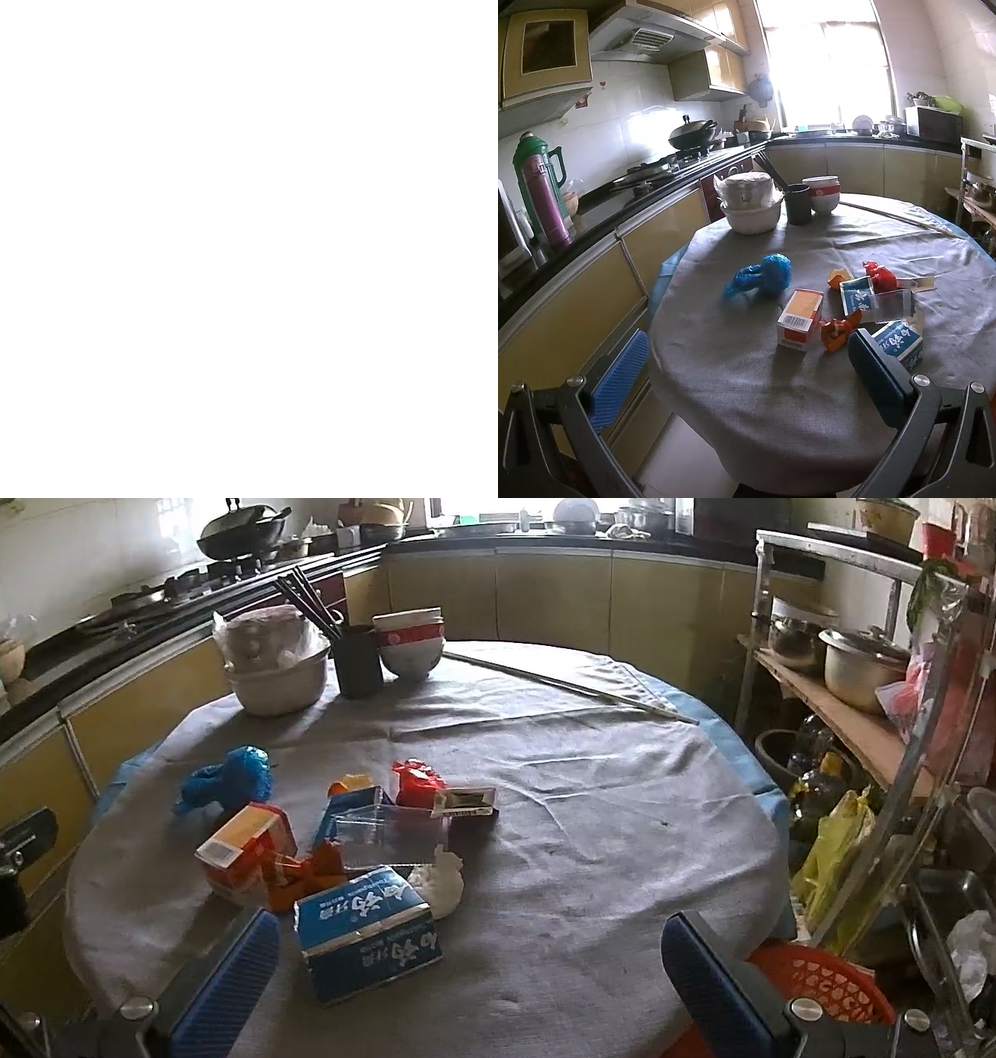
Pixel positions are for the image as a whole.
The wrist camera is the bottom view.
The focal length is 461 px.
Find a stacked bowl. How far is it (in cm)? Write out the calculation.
Pixel: (410, 648)
Endpoints: (377, 650), (445, 642)
Apparent size = √((445 - 377)² + (650 - 642)²) = 68 px
Real size ≈ 10.8 cm
Depth = focal length · real size / apparent size = 461 · 10.8 / 68 = 73.2 cm
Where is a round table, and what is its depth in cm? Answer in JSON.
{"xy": [571, 848], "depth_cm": 38.8}
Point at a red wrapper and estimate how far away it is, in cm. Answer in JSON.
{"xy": [418, 779], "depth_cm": 40.3}
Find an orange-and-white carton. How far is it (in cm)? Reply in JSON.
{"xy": [244, 848], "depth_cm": 33.9}
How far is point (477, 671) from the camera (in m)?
0.765
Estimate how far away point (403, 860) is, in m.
0.344
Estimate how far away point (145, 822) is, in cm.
44.7
